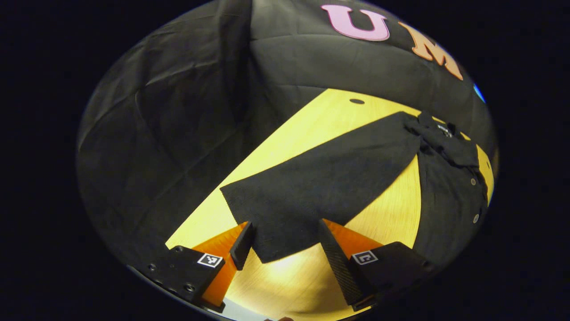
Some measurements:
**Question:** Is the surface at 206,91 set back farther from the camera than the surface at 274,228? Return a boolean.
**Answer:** true

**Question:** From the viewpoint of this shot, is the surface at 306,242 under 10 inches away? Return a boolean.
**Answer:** true

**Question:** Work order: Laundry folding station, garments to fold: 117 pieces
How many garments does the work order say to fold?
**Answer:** The work order says to fold 117 pieces.

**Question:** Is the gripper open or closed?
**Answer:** It is open.

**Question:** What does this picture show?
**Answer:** A gripper with two orange-and-black fingers is held over a dark garment with buttons, laid out on a light wooden surface, with dark fabric and colourful letters behind it.

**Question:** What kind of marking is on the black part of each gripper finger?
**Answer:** Each one has a small square black-and-white tag.

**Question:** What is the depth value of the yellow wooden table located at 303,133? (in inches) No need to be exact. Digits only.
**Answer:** 10

